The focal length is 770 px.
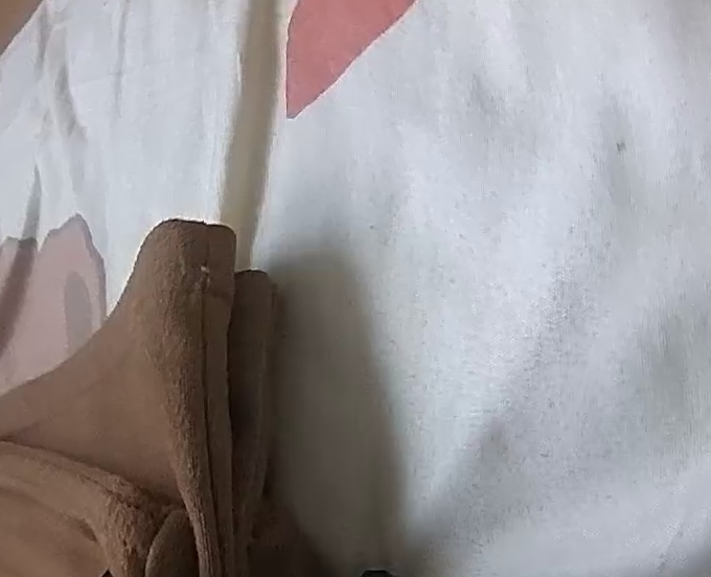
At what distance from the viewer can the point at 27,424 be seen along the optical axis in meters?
0.205

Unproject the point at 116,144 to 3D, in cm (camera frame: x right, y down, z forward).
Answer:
(-7.9, -5.0, 25.4)

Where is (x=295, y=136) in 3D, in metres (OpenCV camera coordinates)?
(-0.014, -0.037, 0.186)

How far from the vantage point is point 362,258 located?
0.164 metres

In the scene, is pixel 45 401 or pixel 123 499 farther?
pixel 45 401

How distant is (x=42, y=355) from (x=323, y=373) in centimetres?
15.7

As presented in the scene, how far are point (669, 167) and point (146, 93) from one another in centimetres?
18.0

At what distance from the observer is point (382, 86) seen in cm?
16.7

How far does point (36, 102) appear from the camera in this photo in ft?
1.060

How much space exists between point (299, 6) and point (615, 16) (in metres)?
0.093

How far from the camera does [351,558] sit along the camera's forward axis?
14.5 centimetres

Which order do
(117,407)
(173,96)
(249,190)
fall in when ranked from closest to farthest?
(117,407) → (249,190) → (173,96)

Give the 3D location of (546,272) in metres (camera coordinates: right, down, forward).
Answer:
(0.032, -0.003, 0.130)

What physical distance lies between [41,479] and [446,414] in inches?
4.13

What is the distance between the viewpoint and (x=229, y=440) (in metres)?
0.143

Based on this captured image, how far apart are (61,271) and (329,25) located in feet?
0.480

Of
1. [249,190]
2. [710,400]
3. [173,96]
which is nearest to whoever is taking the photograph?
[710,400]

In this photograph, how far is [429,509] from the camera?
14.0cm

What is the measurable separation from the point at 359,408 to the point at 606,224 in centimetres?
6.4

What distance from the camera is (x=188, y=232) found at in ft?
0.501

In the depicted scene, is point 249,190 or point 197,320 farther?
point 249,190

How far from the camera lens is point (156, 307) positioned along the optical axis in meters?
0.152
